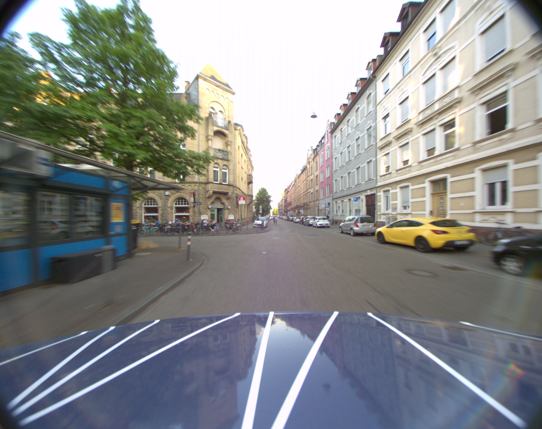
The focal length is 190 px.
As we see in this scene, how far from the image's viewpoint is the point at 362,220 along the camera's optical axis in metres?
13.9

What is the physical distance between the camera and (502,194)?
36.9 ft

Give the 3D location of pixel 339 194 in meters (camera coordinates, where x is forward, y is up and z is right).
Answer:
(29.68, 3.38, 10.45)

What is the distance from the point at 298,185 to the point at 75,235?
71.7 m

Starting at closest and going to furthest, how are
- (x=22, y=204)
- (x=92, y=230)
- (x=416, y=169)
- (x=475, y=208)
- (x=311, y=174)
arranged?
(x=22, y=204) < (x=92, y=230) < (x=475, y=208) < (x=416, y=169) < (x=311, y=174)

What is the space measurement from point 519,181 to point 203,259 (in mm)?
13840

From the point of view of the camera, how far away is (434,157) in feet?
40.1

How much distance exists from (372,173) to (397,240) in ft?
42.6

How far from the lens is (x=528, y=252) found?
180 inches

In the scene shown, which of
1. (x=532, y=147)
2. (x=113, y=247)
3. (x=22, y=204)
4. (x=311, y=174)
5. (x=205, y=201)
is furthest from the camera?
(x=311, y=174)

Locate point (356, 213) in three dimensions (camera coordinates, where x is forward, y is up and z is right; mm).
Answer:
(24240, 441, 10784)

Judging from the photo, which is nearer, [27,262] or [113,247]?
[27,262]

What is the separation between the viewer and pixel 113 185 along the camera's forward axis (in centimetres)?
597

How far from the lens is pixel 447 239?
23.5ft

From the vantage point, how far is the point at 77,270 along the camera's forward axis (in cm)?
423

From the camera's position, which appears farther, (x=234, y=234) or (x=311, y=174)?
(x=311, y=174)

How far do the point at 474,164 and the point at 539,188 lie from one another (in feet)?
9.53

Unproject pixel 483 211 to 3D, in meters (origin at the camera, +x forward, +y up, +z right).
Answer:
(9.55, 0.23, 10.60)

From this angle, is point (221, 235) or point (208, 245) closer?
point (208, 245)

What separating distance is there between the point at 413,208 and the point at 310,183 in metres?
36.9

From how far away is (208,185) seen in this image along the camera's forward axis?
2109 cm

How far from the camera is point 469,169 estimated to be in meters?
10.2

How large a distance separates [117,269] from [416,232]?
36.8ft
